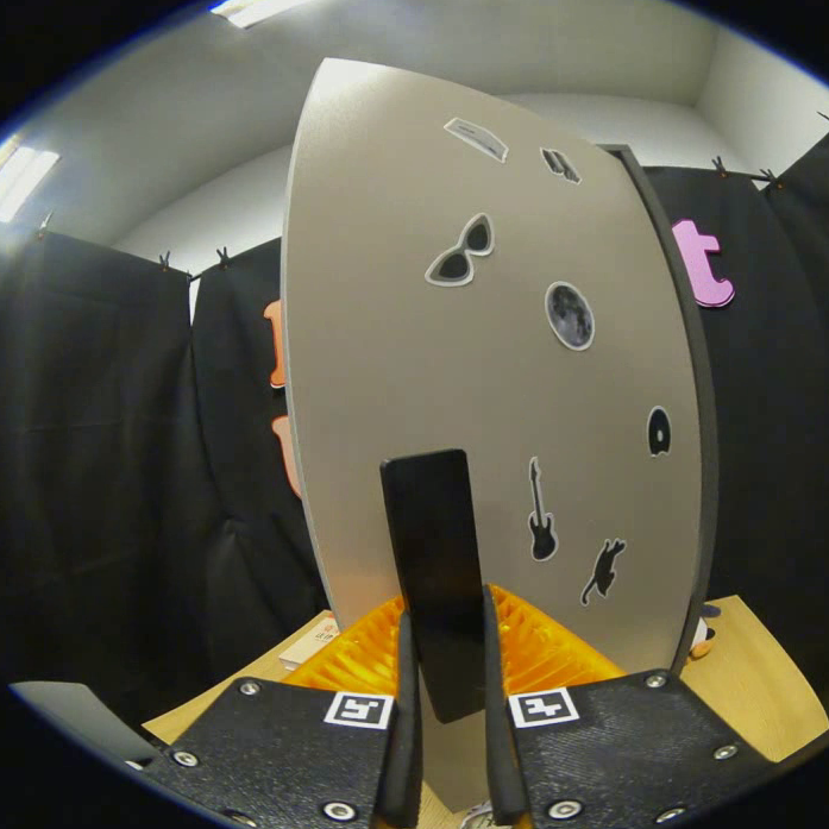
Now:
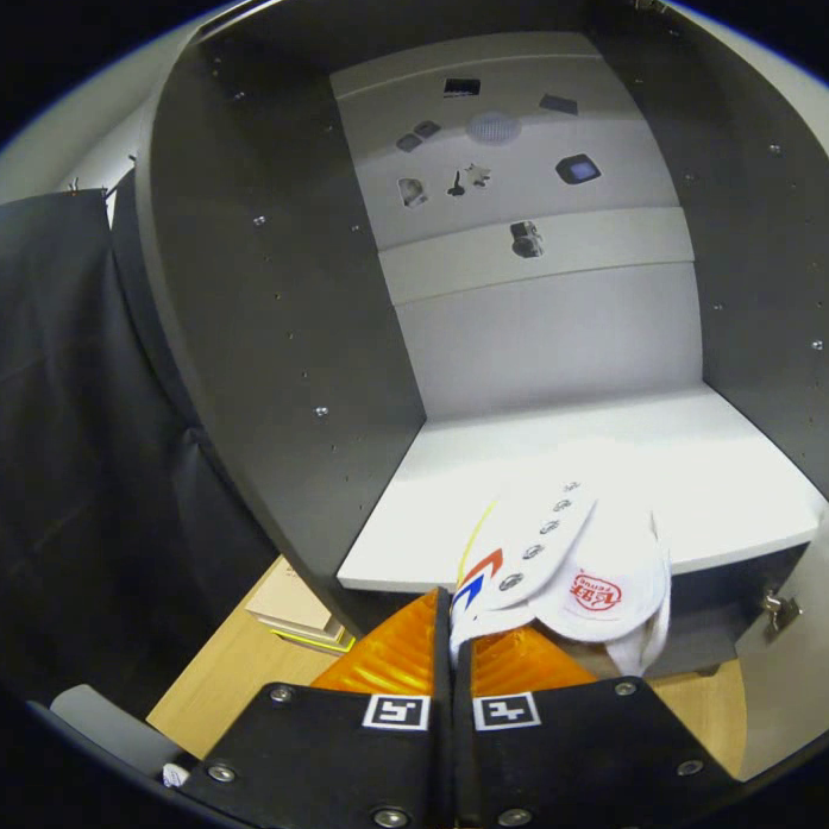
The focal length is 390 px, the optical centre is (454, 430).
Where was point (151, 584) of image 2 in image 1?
[163, 638]
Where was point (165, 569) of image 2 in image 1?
[180, 629]
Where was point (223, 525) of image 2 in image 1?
[242, 606]
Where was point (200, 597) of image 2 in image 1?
[205, 661]
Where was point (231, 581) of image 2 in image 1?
[235, 648]
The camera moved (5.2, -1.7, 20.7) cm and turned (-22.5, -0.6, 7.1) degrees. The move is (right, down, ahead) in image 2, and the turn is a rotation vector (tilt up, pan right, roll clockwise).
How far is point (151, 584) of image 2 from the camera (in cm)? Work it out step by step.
In image 1: (163, 638)
Lens distortion: too large to triangulate
Depth: about 67.2 cm
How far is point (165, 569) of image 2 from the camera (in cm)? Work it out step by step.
In image 1: (180, 629)
Lens distortion: too large to triangulate
Depth: about 71.2 cm
